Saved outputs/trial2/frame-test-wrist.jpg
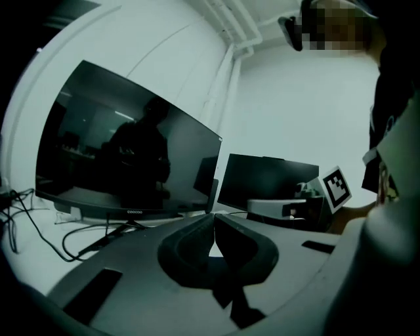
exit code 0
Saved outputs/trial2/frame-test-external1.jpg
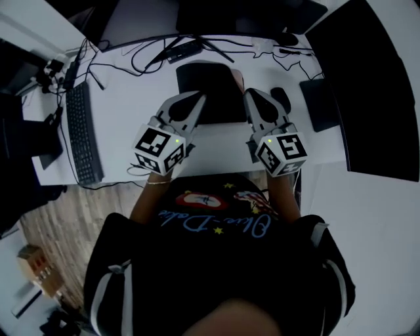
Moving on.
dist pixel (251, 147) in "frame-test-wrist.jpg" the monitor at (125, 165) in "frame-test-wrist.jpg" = 0.845 m
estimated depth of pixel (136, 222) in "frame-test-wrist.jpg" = 0.289 m
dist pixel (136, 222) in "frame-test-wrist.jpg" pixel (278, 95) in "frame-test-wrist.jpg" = 1.416 m
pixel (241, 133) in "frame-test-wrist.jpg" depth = 0.897 m
